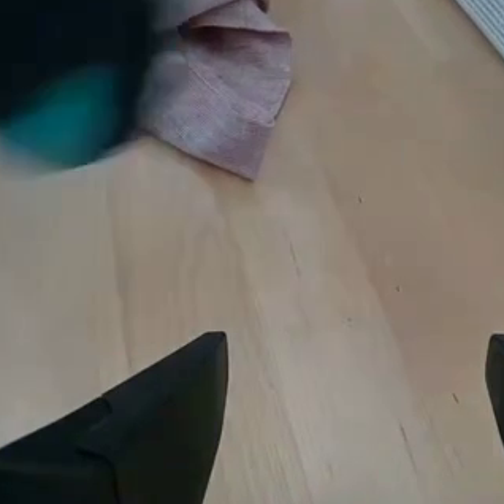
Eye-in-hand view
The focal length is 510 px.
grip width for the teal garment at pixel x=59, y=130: 2.0 inches
